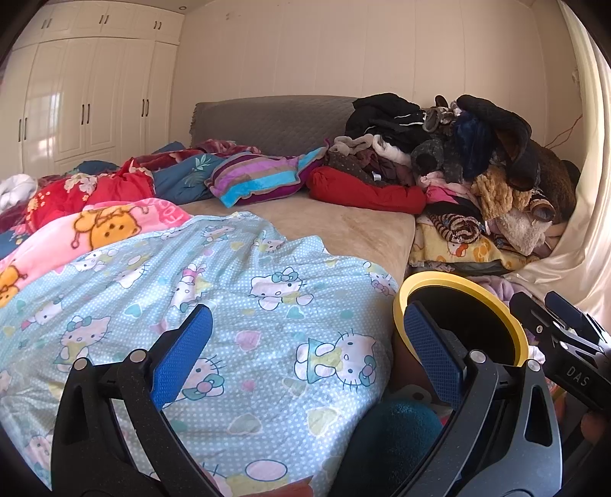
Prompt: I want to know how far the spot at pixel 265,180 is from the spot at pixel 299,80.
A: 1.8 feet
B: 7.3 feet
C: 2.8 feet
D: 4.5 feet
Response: D

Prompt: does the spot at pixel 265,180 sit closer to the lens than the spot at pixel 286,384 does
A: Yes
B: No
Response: B

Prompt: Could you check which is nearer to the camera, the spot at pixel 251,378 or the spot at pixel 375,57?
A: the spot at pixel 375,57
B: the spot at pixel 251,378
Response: B

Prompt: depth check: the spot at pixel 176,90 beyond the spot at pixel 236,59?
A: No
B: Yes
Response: B

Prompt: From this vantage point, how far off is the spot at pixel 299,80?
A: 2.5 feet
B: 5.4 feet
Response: B

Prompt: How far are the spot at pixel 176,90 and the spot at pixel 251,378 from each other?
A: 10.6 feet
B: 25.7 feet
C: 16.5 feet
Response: A

